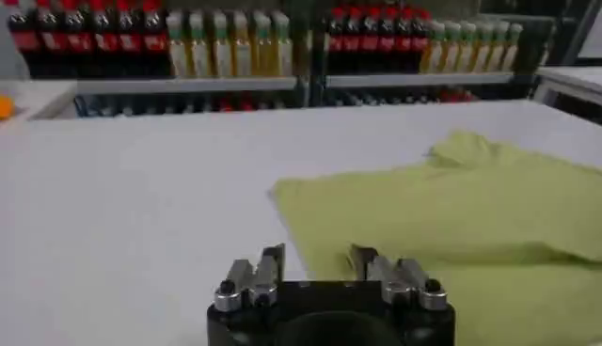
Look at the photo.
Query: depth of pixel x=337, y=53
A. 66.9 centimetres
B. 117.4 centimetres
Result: B
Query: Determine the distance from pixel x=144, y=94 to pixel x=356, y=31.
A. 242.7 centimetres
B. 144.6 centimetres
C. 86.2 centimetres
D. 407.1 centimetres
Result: C
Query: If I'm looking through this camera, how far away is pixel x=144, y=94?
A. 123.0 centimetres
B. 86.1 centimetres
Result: A
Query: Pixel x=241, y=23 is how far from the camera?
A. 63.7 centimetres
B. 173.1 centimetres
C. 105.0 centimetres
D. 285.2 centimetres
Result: C
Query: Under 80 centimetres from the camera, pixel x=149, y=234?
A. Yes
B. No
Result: A
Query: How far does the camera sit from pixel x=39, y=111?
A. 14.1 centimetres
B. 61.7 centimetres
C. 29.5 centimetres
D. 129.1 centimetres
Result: B
